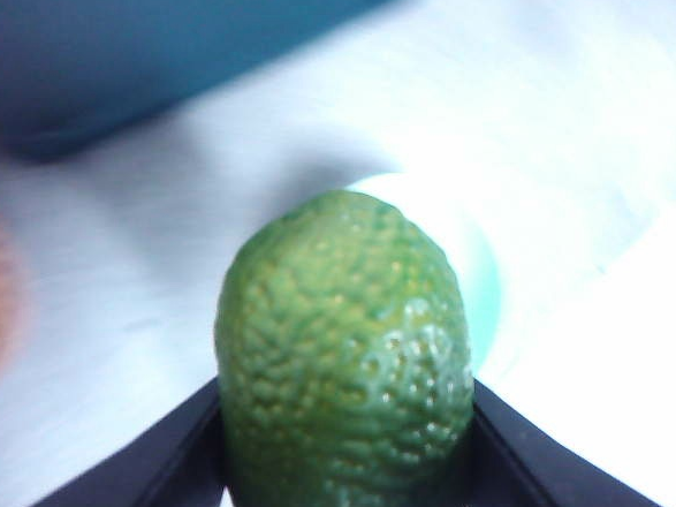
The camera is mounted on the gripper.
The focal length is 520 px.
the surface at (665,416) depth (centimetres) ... 39.5
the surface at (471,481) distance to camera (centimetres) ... 10.0
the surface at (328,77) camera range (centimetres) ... 30.5
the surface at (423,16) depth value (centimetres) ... 33.5
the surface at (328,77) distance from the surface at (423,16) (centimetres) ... 8.3
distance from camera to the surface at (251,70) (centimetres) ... 28.3
